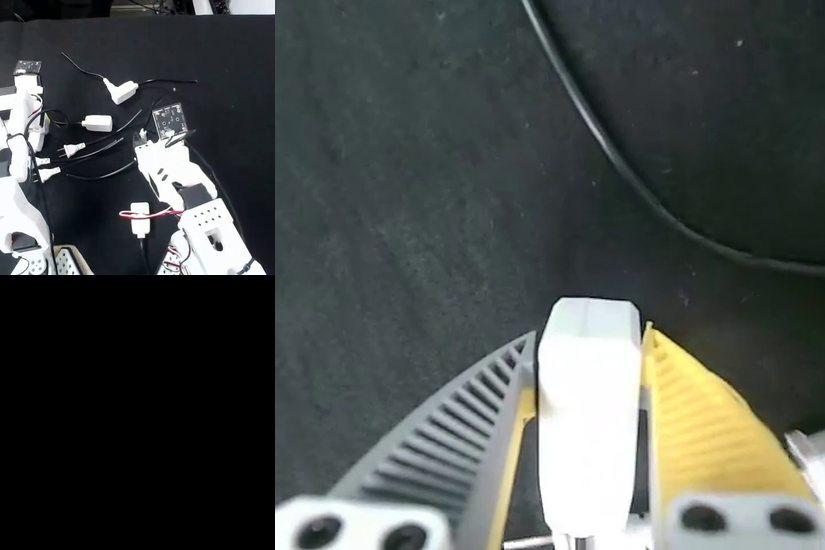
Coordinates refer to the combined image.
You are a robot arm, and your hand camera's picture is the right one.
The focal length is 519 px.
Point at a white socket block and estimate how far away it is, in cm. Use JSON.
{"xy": [587, 378], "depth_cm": 10.9}
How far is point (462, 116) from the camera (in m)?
0.108
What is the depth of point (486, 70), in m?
0.105
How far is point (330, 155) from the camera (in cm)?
11.1
